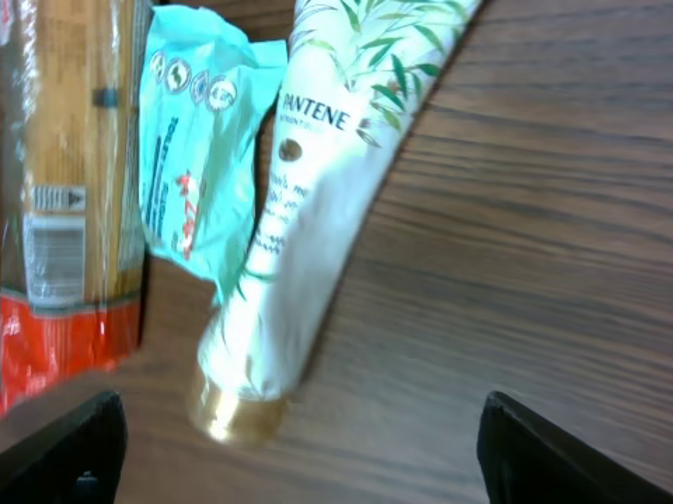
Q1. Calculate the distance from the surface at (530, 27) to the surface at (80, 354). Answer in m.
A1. 0.248 m

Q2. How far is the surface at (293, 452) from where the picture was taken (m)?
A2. 0.246 m

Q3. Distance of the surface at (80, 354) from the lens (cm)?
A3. 22.4 cm

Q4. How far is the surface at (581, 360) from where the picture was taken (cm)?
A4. 18.5 cm

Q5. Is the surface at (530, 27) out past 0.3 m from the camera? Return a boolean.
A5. False

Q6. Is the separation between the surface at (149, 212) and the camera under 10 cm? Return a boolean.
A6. False

